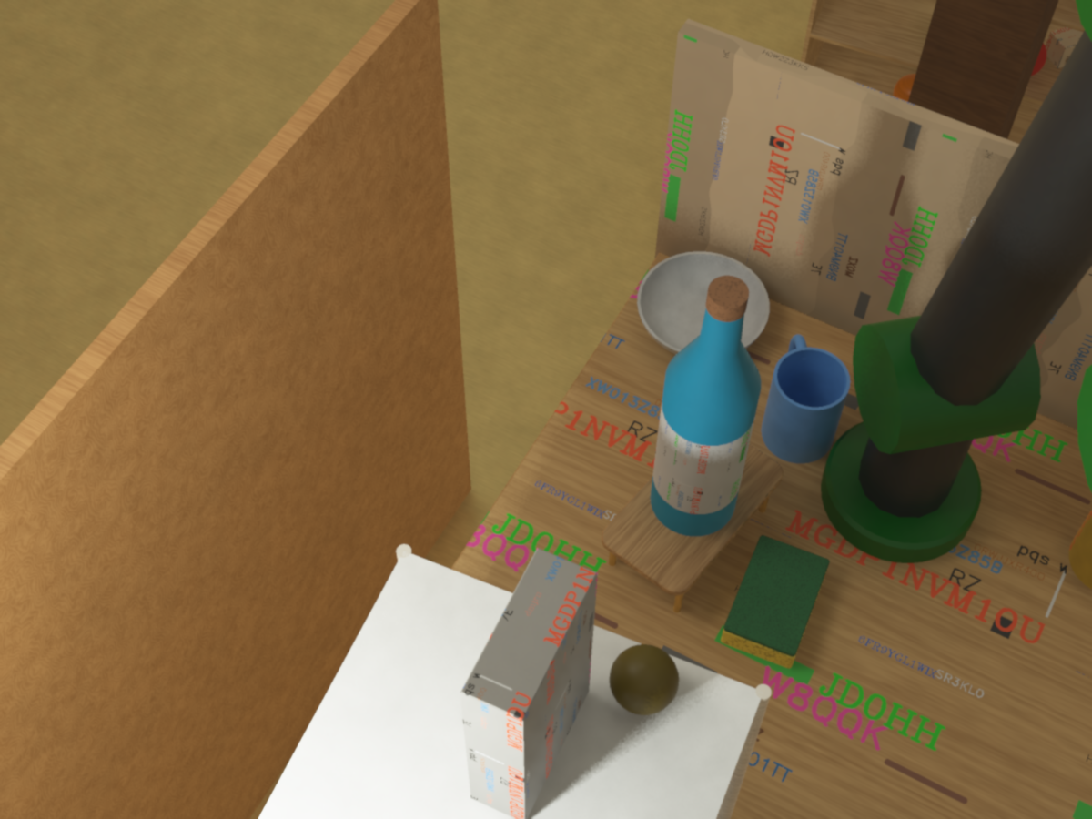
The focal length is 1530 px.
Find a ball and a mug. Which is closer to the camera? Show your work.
Ball: pixel (643, 680), depth: about 97.4 cm
Mug: pixel (809, 388), depth: about 146.4 cm
Compare the depths: 97.4 < 146.4
Closer: ball
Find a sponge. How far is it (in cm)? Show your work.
Pixel: (774, 601)
Edge pixels: (754, 654), (795, 547)
Span in pixels = sqrt((795 - 754)^2 + (654 - 547)^2) = 115 px
Actual span: about 10.5 cm
Distance = focal length * actual span / span in pixels = 1530 * 10.5 / 115 = 139.7 cm
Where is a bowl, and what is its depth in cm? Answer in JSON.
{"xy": [685, 295], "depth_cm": 156.1}
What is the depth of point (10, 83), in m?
2.73
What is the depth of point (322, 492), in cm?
175.5
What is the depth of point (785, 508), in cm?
142.9
